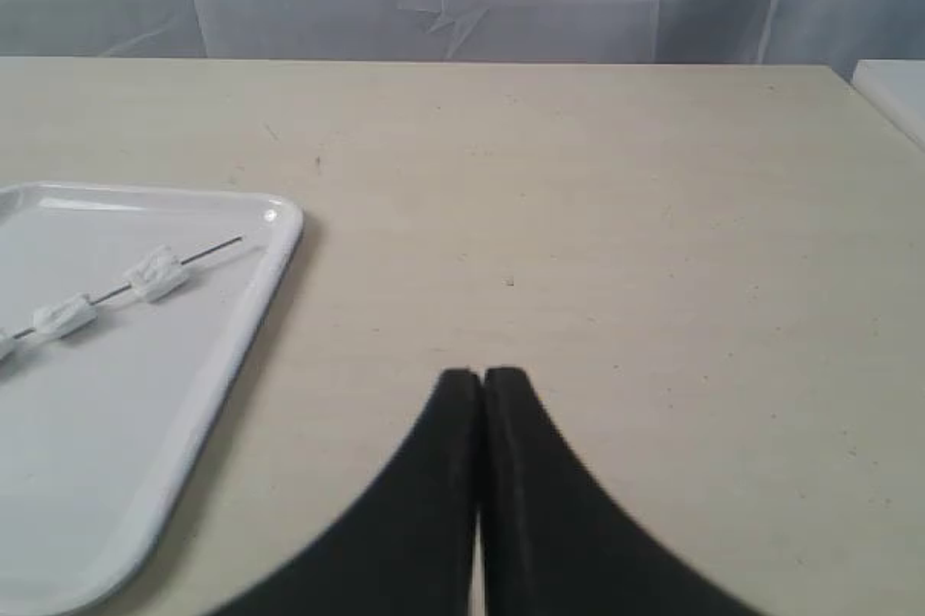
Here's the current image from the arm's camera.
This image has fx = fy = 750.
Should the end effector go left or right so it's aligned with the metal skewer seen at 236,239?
left
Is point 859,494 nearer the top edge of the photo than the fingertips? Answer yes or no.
no
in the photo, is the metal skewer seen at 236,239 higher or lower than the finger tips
higher
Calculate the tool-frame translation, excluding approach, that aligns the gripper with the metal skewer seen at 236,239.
left 0.142 m, then down 0.092 m
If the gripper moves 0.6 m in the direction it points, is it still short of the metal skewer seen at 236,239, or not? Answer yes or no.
no
